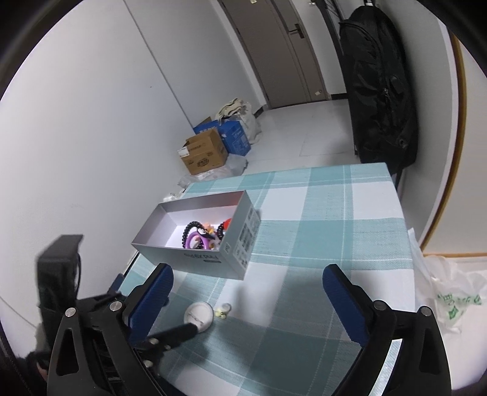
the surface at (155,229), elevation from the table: 4.1cm
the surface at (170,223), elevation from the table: 1.9cm
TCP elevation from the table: 8.3cm
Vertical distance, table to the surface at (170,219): 2.4cm
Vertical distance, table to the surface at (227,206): 3.7cm
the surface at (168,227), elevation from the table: 1.8cm
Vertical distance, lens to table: 18.8cm
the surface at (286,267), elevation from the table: 0.0cm
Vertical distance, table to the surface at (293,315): 0.0cm
